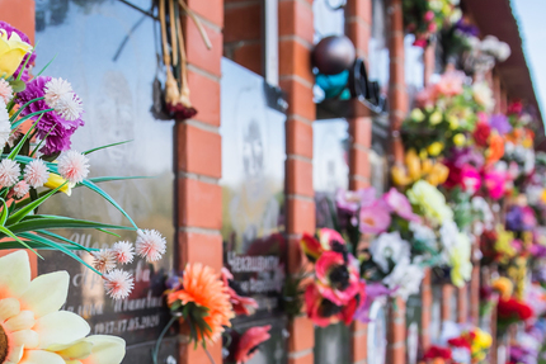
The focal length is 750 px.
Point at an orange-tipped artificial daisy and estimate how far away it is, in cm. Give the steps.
Pixel: (202, 302)
Endpoints: (189, 265), (213, 340)
Size in the image = √((213 − 189)² + (340 − 265)²) = 79 px
True size ≈ 10.0 cm
Depth = focal length × true size ÷ size in the image = 750 × 10.0 ÷ 79 = 94.9 cm
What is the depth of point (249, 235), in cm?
126.9
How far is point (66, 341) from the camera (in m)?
0.573
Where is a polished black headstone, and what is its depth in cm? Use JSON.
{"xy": [112, 119], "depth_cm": 93.9}
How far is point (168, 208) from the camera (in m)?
1.044
